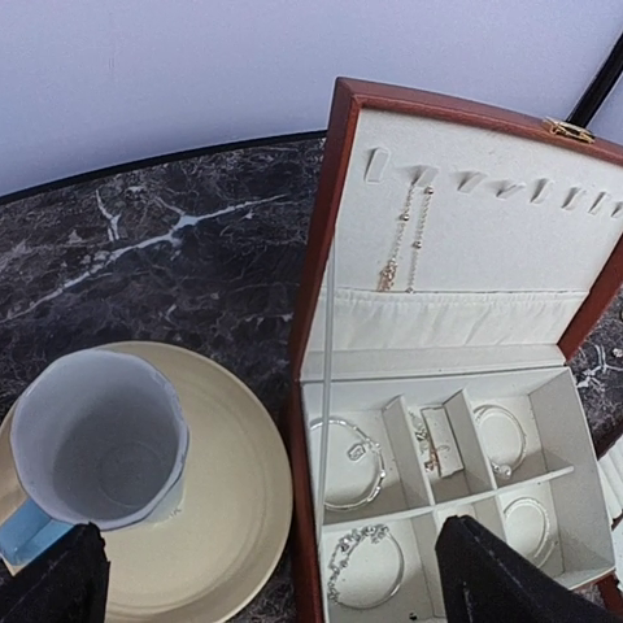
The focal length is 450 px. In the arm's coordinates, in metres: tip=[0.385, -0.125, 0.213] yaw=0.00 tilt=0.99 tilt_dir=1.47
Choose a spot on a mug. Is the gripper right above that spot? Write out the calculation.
Mug: at (97, 428)
Spot straight below the gripper: (229, 560)
Gap right in the picture ~ -0.082 m
Gap up in the picture ~ 0.070 m
Picture right, in the arm's axes = (cos(yaw), sin(yaw)) = (cos(0.00), sin(0.00)) = (1.000, 0.000)
Picture up, in the arm's axes = (-sin(yaw), cos(yaw)) = (0.000, 1.000)
Move = gap right * picture right + gap up * picture up = -0.082 * (1.000, 0.000) + 0.070 * (0.000, 1.000) = (-0.082, 0.070) m
Goal = tip + move = (0.385, -0.125) + (-0.082, 0.070) = (0.303, -0.055) m
Length of the move = sqrt((-0.082)**2 + 0.070**2) = 0.108 m
Lined up (within 0.02 m)? 0.108 >= 0.02, so no
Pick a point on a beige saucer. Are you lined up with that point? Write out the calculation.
Beige saucer: at (192, 567)
Spot straight below the gripper: (229, 560)
Gap right in the picture ~ -0.023 m
Gap up in the picture ~ -0.006 m
Picture right, in the arm's axes = (cos(yaw), sin(yaw)) = (cos(0.00), sin(0.00)) = (1.000, 0.000)
Picture up, in the arm's axes = (-sin(yaw), cos(yaw)) = (0.000, 1.000)
Move = gap right * picture right + gap up * picture up = -0.023 * (1.000, 0.000) + (-0.006) * (0.000, 1.000) = (-0.023, -0.006) m
Goal = tip + move = (0.385, -0.125) + (-0.023, -0.006) = (0.362, -0.131) m
Length of the move = sqrt((-0.023)**2 + (-0.006)**2) = 0.024 m
Lined up (within 0.02 m)? 0.024 >= 0.02, so no
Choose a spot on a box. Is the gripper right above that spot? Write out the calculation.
Box: at (478, 234)
Spot straight below the gripper: (229, 560)
Gap right in the picture ~ 0.124 m
Gap up in the picture ~ 0.153 m
Picture right, in the arm's axes = (cos(yaw), sin(yaw)) = (cos(0.00), sin(0.00)) = (1.000, 0.000)
Picture up, in the arm's axes = (-sin(yaw), cos(yaw)) = (0.000, 1.000)
Move = gap right * picture right + gap up * picture up = 0.124 * (1.000, 0.000) + 0.153 * (0.000, 1.000) = (0.124, 0.153) m
Goal = tip + move = (0.385, -0.125) + (0.124, 0.153) = (0.509, 0.028) m
Length of the move = sqrt(0.124**2 + 0.153**2) = 0.197 m
Lined up (within 0.02 m)? 0.197 >= 0.02, so no
